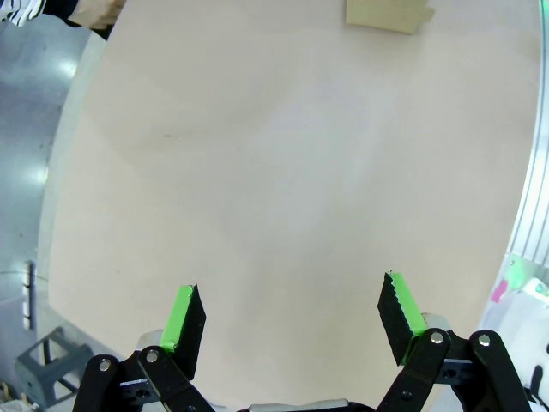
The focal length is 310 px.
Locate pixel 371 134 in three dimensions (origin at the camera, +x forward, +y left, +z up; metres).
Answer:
(0.321, -0.106, 0.083)

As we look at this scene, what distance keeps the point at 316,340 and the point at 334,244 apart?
116 millimetres

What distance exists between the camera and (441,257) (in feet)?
1.03

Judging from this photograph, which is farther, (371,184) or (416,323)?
(371,184)

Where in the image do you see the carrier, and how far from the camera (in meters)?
(388, 14), 0.296 meters

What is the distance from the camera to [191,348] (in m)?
0.12

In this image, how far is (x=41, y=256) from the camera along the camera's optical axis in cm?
151.0

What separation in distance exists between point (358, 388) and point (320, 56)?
0.40m

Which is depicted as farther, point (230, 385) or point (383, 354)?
point (230, 385)

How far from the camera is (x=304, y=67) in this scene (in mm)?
331

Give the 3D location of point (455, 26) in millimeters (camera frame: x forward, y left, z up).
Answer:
(294, -226, 231)

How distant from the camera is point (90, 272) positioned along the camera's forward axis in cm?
39.6

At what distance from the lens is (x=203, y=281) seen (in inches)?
14.27

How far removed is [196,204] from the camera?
0.36 metres

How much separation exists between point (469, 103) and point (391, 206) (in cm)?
15.9

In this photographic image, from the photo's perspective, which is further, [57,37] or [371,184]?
[57,37]

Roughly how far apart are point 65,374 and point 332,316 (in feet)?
5.86

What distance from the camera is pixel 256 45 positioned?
0.34m
